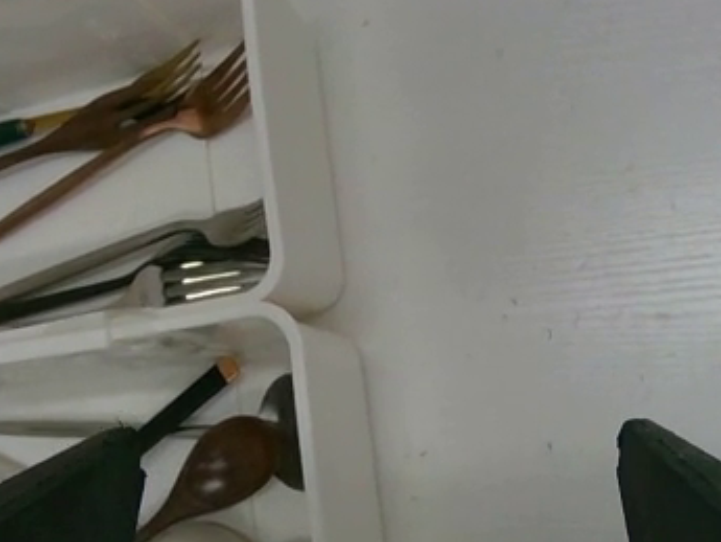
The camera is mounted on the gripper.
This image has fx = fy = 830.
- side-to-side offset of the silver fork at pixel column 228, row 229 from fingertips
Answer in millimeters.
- 71 mm to the left.
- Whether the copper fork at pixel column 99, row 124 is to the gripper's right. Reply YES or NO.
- NO.
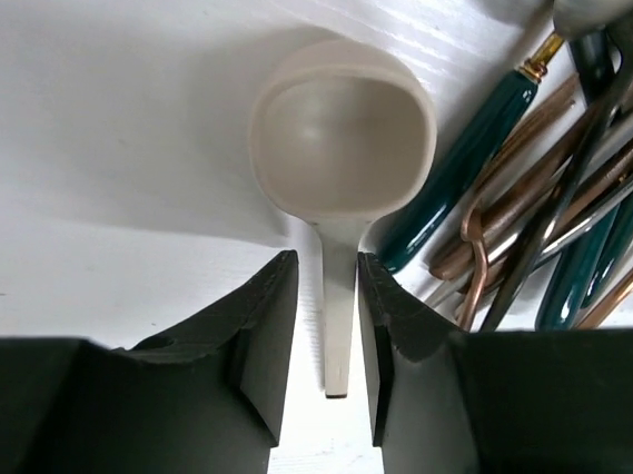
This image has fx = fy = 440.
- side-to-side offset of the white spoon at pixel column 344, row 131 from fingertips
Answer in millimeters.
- 7 mm to the right.
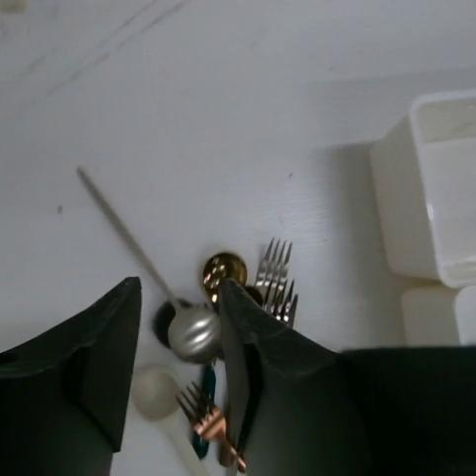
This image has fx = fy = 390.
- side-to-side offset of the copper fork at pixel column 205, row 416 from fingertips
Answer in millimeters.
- 17 mm to the right.
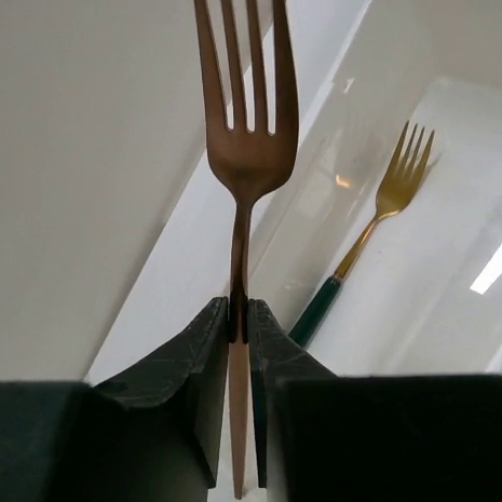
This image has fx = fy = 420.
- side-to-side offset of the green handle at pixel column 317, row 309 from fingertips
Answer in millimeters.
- 50 mm to the right.
